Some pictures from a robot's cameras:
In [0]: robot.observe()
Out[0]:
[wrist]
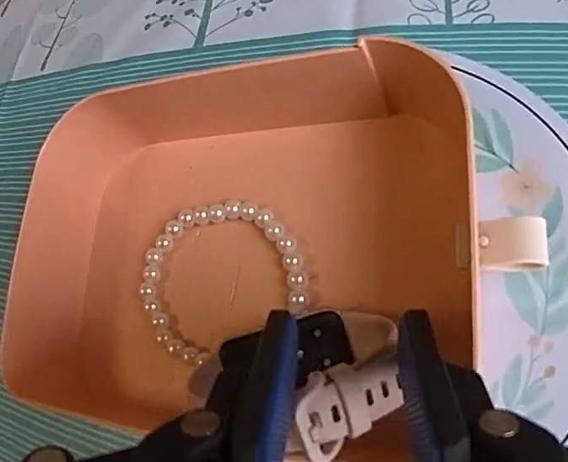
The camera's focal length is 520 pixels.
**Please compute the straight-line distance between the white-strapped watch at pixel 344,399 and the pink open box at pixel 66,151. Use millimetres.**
165

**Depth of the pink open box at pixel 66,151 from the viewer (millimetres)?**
215

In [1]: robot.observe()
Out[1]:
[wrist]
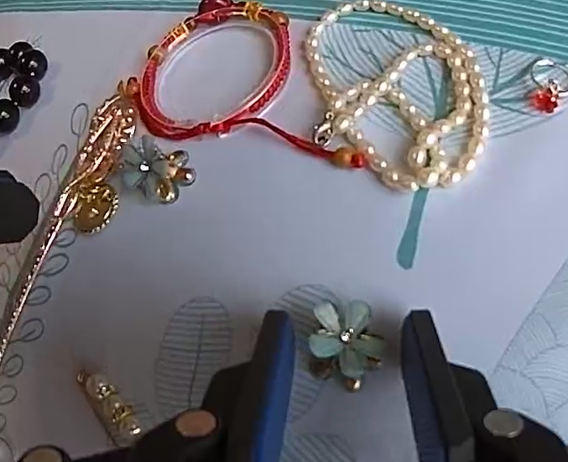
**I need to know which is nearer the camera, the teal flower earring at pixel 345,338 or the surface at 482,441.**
surface at 482,441

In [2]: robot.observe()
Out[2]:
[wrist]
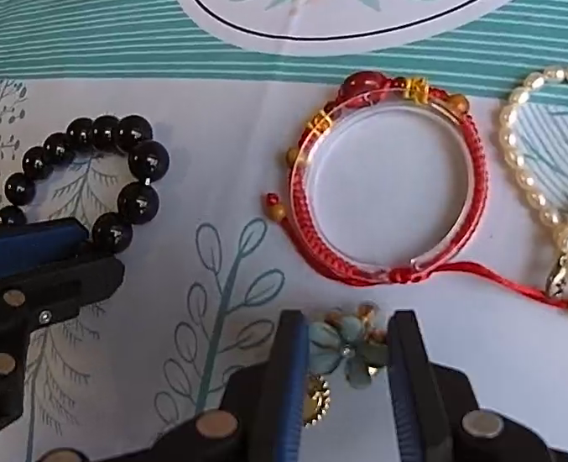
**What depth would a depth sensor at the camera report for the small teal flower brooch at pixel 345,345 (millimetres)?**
139

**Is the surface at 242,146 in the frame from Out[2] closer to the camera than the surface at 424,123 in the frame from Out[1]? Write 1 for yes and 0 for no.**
0

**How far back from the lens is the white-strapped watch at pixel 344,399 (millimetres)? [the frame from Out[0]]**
122

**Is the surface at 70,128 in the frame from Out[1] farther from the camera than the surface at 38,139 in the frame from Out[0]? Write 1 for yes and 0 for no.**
0

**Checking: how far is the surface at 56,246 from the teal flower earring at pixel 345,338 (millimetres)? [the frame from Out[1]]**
112

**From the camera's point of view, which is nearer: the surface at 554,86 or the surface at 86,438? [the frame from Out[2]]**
surface at 554,86

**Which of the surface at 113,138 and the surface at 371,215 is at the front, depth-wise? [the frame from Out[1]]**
surface at 371,215

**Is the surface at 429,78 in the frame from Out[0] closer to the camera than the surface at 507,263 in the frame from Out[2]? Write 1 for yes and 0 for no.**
0

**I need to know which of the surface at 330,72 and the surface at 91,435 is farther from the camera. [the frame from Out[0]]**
surface at 91,435

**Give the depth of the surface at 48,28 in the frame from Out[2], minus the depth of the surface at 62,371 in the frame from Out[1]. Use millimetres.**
103

